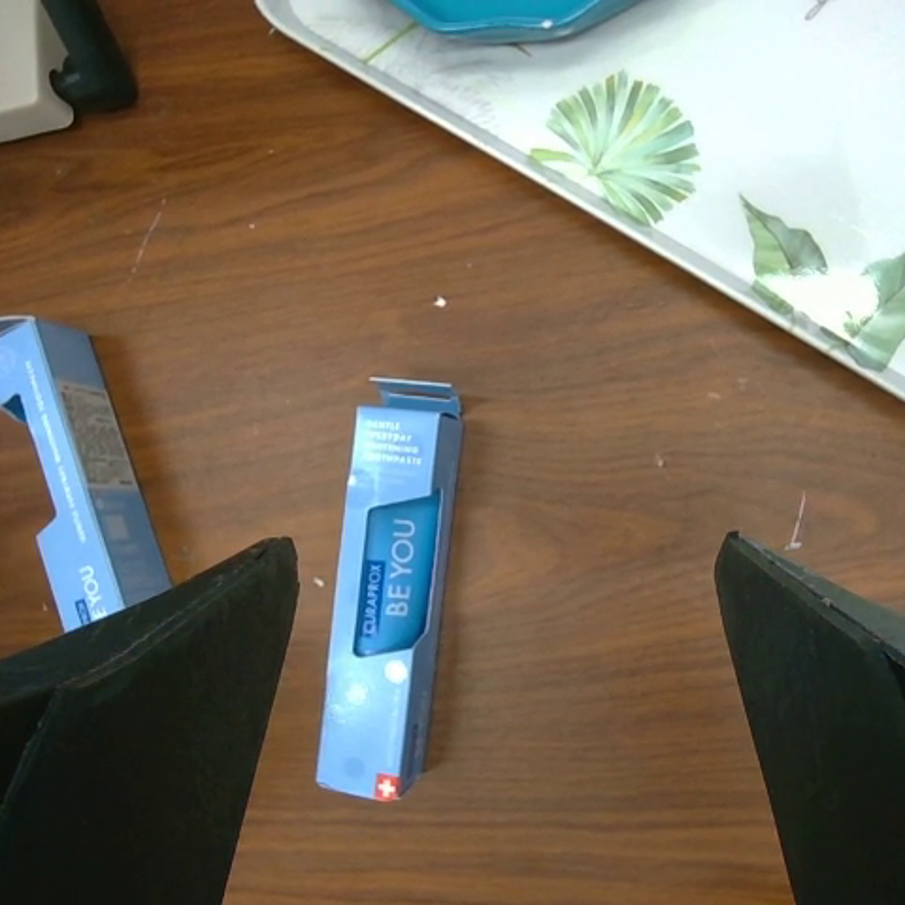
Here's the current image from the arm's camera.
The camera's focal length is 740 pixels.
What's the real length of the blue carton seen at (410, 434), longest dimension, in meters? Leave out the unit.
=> 0.17
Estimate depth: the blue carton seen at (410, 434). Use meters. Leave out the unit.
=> 0.30
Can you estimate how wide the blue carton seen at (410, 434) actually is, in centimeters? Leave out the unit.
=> 4
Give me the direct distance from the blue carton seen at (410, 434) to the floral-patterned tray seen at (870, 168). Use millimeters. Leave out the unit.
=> 215
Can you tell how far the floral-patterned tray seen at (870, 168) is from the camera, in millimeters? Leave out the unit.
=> 297
